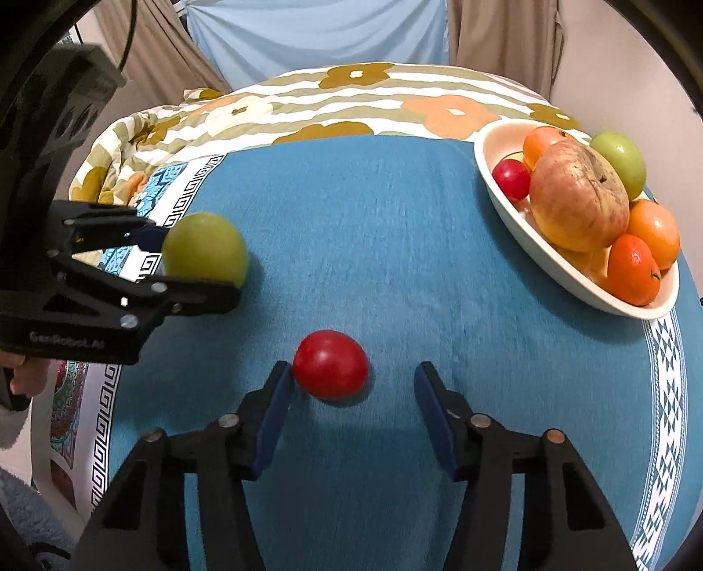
Q1. Looking at this photo, what's the depth of the cream oval bowl at (567,268) in mm? No need to be exact.
A1. about 100 mm

Q2. Need the farther of the striped floral bedspread at (374,106) and the small red fruit at (331,363) from the camera.
A2. the striped floral bedspread

Q3. Can you tell if the spot at pixel (333,323) is more than 300 mm away from the camera?
A3. no

